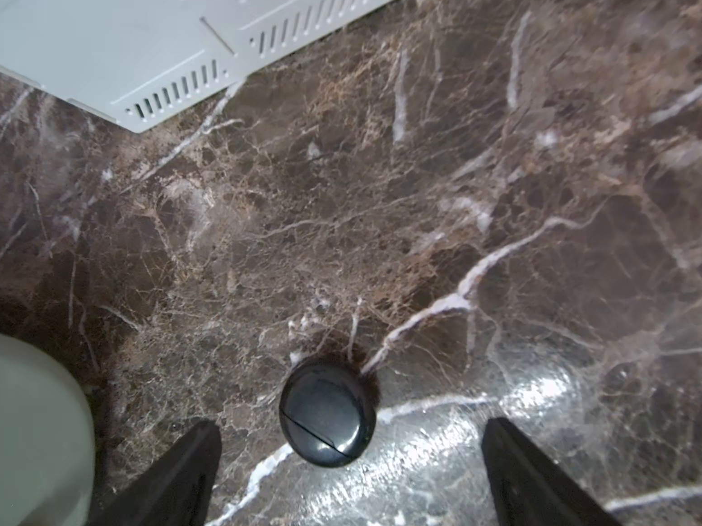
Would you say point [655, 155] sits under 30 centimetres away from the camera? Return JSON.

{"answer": true}

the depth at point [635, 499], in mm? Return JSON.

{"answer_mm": 135}

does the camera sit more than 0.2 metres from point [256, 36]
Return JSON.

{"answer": false}

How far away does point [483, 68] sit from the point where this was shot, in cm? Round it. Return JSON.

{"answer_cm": 15}

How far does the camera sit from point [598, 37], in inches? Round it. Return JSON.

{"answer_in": 5}

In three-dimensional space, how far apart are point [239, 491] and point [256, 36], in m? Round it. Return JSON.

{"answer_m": 0.23}

